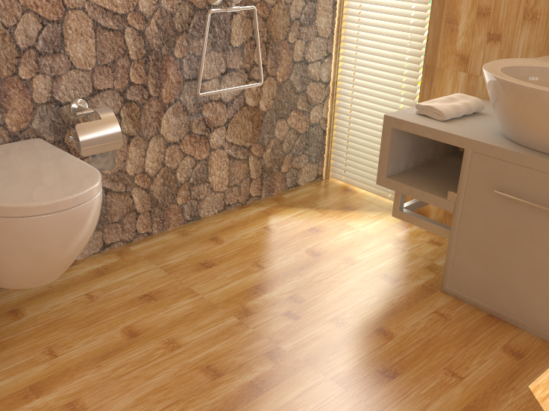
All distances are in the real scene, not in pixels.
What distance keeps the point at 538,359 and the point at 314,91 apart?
1531 mm

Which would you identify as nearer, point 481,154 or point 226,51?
point 481,154

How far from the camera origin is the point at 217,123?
267cm

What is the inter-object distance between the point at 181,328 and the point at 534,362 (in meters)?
1.08

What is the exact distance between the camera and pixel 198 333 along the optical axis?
6.74ft

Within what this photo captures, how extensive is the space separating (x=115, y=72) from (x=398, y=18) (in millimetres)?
1234

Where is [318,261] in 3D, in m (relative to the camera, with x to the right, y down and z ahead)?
(0.17, 0.21, 2.52)

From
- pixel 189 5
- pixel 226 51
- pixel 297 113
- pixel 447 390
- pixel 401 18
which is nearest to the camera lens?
pixel 447 390

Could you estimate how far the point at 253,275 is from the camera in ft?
7.88

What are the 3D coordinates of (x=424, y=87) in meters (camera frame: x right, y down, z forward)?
(0.63, -0.49, 2.78)

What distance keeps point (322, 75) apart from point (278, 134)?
0.35 m

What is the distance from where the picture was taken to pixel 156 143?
248 centimetres

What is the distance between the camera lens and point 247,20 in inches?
102

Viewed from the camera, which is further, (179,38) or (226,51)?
(226,51)

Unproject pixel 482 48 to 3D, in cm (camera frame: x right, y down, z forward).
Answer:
(79, -60, 255)

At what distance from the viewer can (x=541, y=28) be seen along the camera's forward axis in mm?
2374

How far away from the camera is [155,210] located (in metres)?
2.58

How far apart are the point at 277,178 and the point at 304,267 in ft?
2.21

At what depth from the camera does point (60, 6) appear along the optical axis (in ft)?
6.72

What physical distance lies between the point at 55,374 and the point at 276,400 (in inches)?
24.6

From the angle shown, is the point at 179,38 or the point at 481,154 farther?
the point at 179,38

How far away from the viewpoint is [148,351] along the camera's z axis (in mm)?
1954

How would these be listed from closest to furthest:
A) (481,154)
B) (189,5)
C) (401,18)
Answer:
(481,154)
(189,5)
(401,18)
